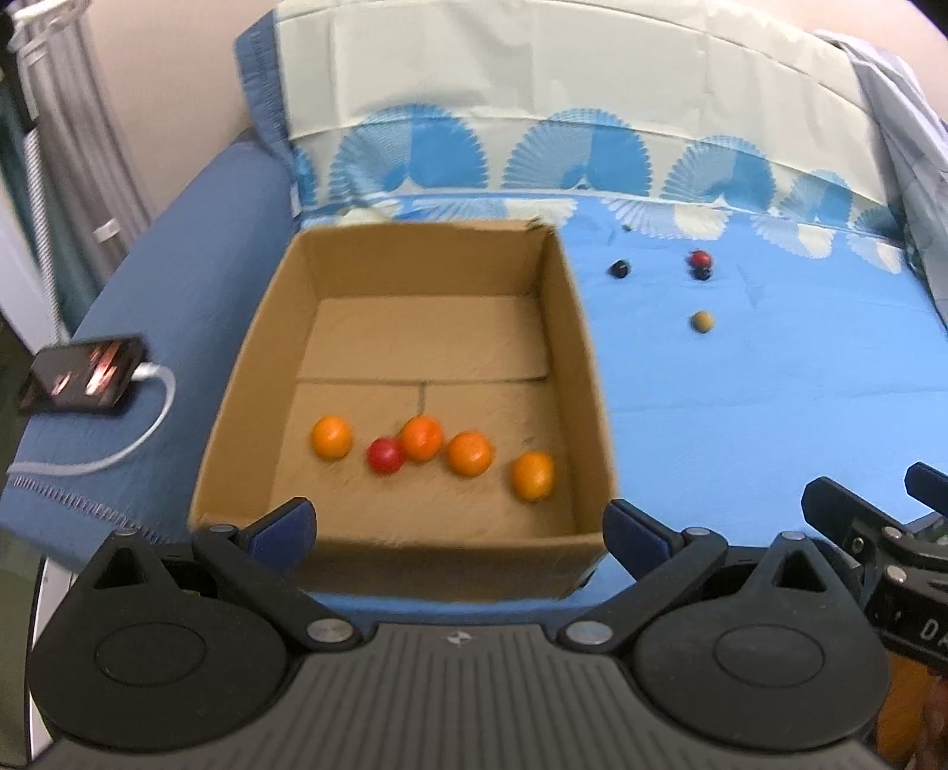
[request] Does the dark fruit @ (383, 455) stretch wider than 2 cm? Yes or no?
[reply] yes
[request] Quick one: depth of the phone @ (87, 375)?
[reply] about 27.2 cm
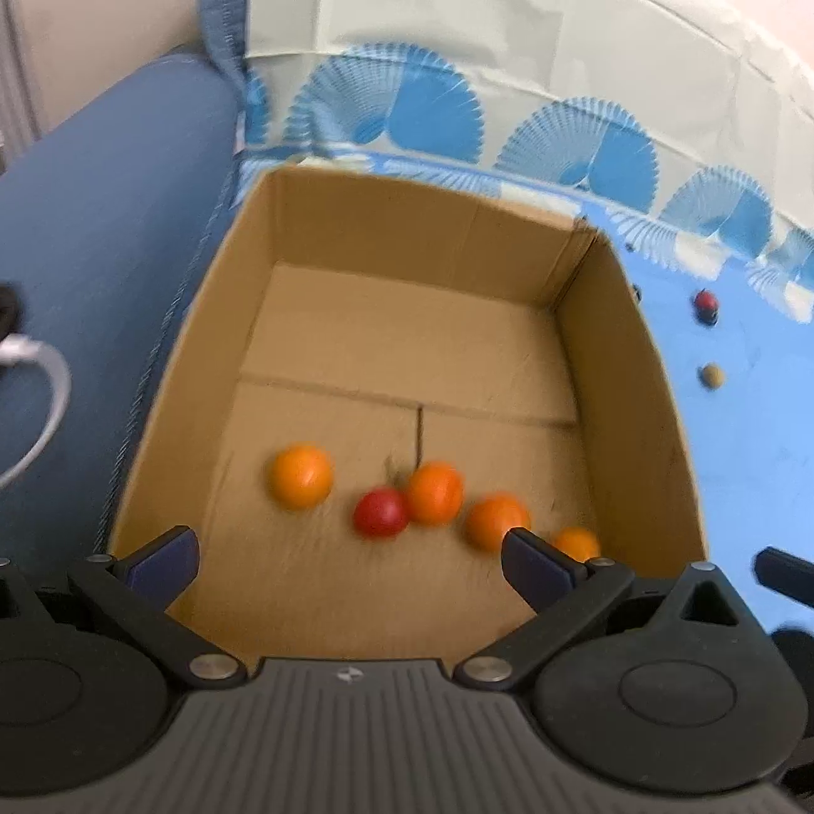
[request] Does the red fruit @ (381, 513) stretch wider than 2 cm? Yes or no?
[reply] yes
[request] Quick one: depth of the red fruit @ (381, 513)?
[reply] about 26.5 cm
